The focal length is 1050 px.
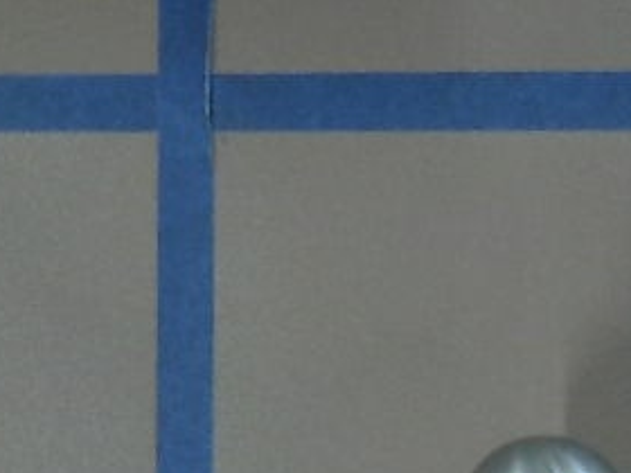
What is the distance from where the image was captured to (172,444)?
7.18 inches

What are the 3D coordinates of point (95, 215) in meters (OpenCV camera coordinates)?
(-0.037, -0.003, 0.187)

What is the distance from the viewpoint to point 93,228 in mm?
187

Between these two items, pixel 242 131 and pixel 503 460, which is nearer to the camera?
pixel 503 460

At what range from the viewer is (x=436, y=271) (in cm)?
17.4

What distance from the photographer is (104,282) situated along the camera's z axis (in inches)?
7.32

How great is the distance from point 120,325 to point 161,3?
55 mm

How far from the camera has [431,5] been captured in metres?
0.176

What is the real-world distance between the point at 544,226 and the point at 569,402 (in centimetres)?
2.9

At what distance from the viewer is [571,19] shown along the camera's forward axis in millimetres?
171

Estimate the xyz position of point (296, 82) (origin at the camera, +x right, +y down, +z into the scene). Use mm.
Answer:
(-3, -26, 180)

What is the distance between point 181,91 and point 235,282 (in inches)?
1.33

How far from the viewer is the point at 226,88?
0.183 metres

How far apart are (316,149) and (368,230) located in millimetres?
16

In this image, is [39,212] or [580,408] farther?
[39,212]

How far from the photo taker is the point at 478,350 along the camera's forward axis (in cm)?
17.2

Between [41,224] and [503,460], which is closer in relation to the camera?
[503,460]

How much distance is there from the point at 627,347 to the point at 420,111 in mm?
52

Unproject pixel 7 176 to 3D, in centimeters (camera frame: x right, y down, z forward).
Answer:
(-5.2, -1.0, 19.1)

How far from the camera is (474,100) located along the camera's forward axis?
0.570ft
